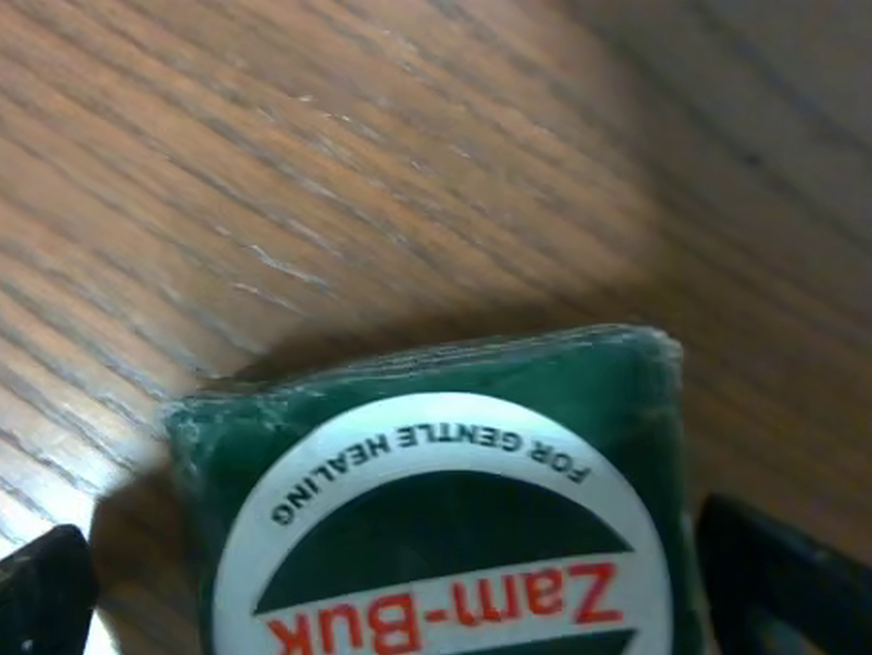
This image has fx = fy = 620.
State the distance between the gripper fingertips and the teal packet. Report lengths in millimetres. Digits only. -> 25
